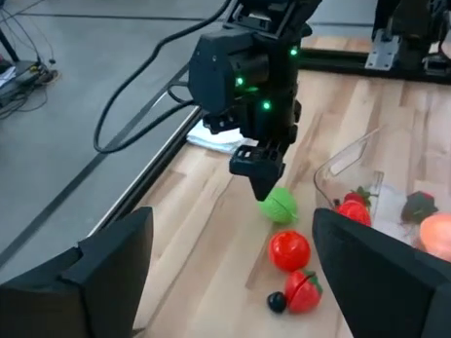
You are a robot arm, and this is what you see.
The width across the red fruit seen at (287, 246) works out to 2.0 inches.
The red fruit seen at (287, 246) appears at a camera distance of 15.9 inches.
